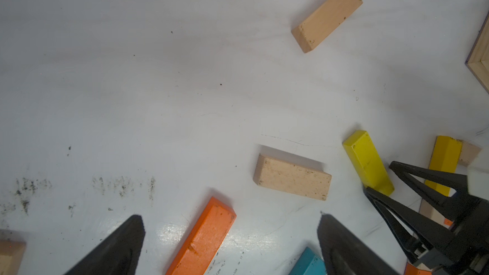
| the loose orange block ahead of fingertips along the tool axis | 4.7 cm. |
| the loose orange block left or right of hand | Left. |
